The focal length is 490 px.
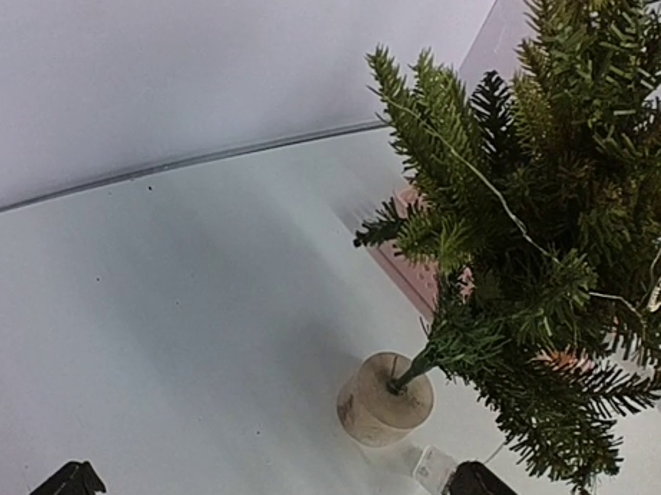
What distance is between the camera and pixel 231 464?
1.176 feet

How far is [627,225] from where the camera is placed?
0.18 meters

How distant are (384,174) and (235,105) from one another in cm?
24.3

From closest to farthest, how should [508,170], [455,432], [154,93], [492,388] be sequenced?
[508,170]
[492,388]
[455,432]
[154,93]

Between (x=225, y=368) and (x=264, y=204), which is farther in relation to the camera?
(x=264, y=204)

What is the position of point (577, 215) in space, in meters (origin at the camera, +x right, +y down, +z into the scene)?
(0.103, -0.013, 0.185)

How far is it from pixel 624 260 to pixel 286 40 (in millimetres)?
489

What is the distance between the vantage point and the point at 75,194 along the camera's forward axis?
47.9 cm

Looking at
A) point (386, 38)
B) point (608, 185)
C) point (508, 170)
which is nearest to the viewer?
point (608, 185)

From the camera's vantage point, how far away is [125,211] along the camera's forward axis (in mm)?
489

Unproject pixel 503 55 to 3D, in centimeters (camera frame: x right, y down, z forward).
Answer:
(33.2, -35.6, 83.3)

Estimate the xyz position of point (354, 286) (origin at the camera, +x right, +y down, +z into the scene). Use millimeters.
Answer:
(27, 43, 539)

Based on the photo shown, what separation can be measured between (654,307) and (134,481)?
355 mm

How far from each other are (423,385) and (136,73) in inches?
16.35

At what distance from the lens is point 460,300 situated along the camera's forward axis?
0.24 m

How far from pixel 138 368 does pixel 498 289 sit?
11.93 inches

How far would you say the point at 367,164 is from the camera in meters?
0.71

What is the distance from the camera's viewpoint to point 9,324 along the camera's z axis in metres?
0.36

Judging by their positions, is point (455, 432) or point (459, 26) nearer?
point (455, 432)

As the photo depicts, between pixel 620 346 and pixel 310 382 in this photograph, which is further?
pixel 310 382

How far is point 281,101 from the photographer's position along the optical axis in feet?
2.11

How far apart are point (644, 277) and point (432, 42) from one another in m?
0.69

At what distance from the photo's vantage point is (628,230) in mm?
184
